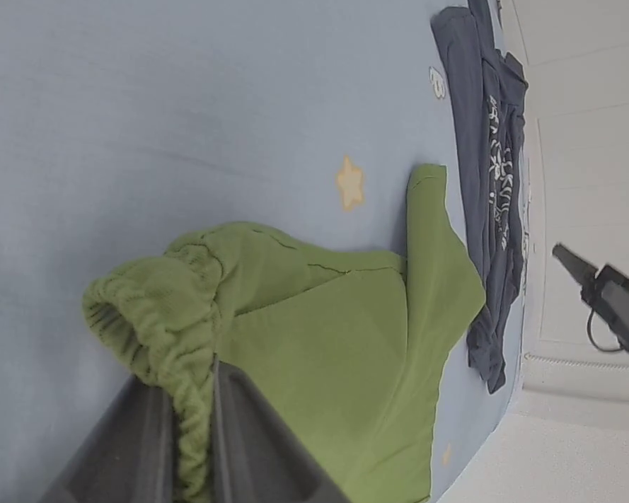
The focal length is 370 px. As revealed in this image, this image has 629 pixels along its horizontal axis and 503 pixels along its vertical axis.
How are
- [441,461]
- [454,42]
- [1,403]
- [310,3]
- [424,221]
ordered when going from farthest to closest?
[441,461] → [454,42] → [424,221] → [310,3] → [1,403]

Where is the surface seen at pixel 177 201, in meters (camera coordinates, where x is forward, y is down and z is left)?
(0.160, -0.022, 0.062)

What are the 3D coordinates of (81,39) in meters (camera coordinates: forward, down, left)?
(0.114, -0.088, 0.093)

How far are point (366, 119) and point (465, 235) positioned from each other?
255 millimetres

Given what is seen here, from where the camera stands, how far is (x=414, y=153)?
35.5 cm

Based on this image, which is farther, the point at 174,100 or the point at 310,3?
the point at 310,3

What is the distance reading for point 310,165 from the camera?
23.4 cm

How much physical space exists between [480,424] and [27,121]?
761 mm

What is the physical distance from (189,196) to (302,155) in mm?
87

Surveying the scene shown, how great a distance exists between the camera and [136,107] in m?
0.139

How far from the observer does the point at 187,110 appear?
0.524ft

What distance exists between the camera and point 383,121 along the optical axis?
309mm

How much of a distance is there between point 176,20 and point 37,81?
0.264ft

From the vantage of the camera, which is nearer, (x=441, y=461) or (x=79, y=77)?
(x=79, y=77)

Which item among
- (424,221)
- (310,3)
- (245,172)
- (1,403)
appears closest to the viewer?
(1,403)

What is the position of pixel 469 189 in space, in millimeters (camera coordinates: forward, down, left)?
(475, -72, -201)

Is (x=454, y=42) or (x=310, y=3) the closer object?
(x=310, y=3)

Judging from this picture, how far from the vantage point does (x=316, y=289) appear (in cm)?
21.3

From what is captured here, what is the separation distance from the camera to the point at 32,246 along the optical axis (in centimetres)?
11.1

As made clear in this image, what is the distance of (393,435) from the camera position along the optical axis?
348 mm

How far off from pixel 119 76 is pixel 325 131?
5.77 inches

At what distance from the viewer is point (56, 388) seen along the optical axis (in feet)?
0.404

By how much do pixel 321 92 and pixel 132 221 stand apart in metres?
0.161
